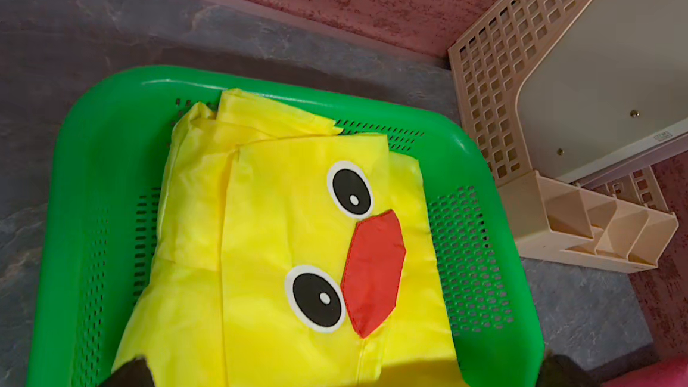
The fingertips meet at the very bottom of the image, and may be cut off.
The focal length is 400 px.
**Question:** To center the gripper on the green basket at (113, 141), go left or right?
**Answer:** Left

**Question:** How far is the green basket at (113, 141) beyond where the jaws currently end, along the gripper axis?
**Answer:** 18.3 cm

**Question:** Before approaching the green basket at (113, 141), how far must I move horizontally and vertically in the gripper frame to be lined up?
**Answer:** Left by 15.7 cm, then down by 3.0 cm

